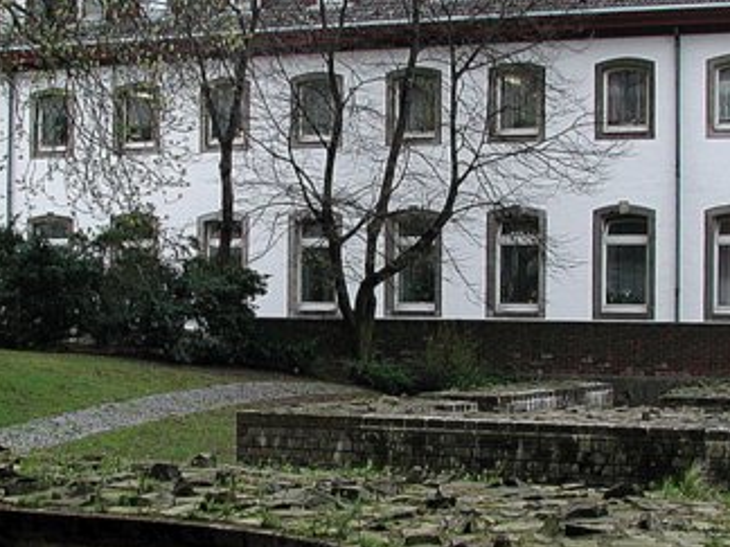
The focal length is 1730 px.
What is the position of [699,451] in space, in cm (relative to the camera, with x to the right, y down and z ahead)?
(317, 169, 1639)

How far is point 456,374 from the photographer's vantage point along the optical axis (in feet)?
113

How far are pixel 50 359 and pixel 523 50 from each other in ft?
42.9

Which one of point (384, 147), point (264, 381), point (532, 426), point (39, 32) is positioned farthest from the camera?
point (384, 147)

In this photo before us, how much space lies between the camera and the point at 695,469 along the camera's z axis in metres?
16.1

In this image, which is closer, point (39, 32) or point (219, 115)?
point (39, 32)

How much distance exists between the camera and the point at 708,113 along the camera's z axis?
3763 centimetres

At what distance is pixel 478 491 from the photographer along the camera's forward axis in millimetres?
14661

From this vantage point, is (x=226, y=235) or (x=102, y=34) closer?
(x=102, y=34)

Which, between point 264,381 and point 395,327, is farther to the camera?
point 395,327

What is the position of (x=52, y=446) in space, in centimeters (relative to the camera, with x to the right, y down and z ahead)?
(-450, 250, 2489)

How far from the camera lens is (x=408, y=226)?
3959cm

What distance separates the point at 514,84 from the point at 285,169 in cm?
571

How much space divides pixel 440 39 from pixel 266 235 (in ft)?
21.4

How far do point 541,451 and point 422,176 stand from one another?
2299 cm

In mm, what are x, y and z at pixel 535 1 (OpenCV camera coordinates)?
(3681, -5891, 37853)

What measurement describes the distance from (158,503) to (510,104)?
26.7 m

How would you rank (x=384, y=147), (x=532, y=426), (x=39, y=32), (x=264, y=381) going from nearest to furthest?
(x=532, y=426) → (x=39, y=32) → (x=264, y=381) → (x=384, y=147)

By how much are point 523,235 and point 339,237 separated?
15.1 feet

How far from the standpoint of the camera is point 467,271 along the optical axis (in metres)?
39.8

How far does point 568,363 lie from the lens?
38248 millimetres

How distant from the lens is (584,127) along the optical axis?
38.7 meters

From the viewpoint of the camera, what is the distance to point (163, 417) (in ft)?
92.4
